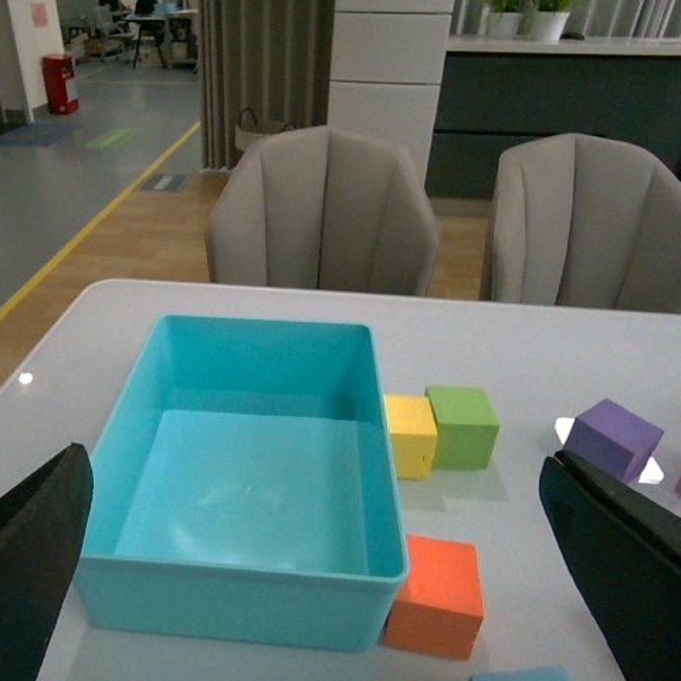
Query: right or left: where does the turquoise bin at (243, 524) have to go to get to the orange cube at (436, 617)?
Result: right
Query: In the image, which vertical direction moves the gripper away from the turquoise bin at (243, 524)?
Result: up
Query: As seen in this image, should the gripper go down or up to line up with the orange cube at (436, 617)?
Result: down
